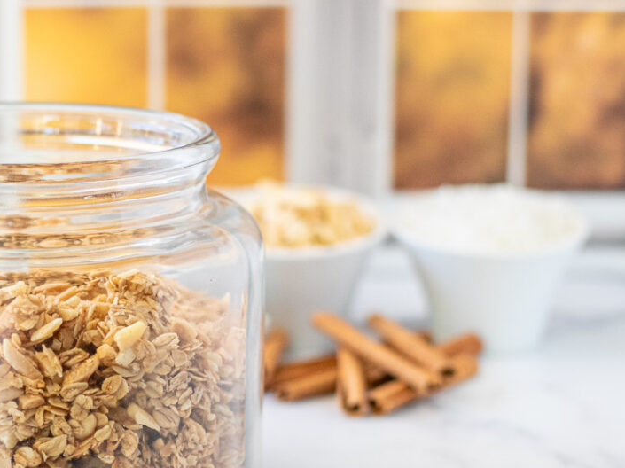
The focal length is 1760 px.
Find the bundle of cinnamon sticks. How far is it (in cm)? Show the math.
Position in the image: (371, 365)
Edge pixels: (263, 369), (476, 362)
Apparent span = sqrt((476 - 263)^2 + (369 - 362)^2) = 213 px
Physical span ≈ 10.1 cm
Distance from the camera = focal length * physical span / apparent span = 1760 * 10.1 / 213 = 83.5 cm
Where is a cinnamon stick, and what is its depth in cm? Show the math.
Position in the image: (377, 353)
Edge pixels: (314, 315), (436, 386)
Apparent span = sqrt((436 - 314)^2 + (386 - 315)^2) = 141 px
Physical span ≈ 6.8 cm
Distance from the camera = focal length * physical span / apparent span = 1760 * 6.8 / 141 = 84.9 cm
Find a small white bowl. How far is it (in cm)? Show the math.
Position in the image: (493, 286)
Edge pixels: (426, 292), (558, 280)
Apparent span = sqrt((558 - 426)^2 + (292 - 280)^2) = 133 px
Physical span ≈ 6.6 cm
Distance from the camera = focal length * physical span / apparent span = 1760 * 6.6 / 133 = 87.3 cm
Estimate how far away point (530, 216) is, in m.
0.90
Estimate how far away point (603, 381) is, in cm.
84.9
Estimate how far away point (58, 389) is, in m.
0.63
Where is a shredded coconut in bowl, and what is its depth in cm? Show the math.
Position in the image: (488, 220)
Edge pixels: (394, 220), (583, 222)
Apparent span = sqrt((583 - 394)^2 + (222 - 220)^2) = 189 px
Physical span ≈ 9.6 cm
Distance from the camera = focal length * physical span / apparent span = 1760 * 9.6 / 189 = 89.4 cm
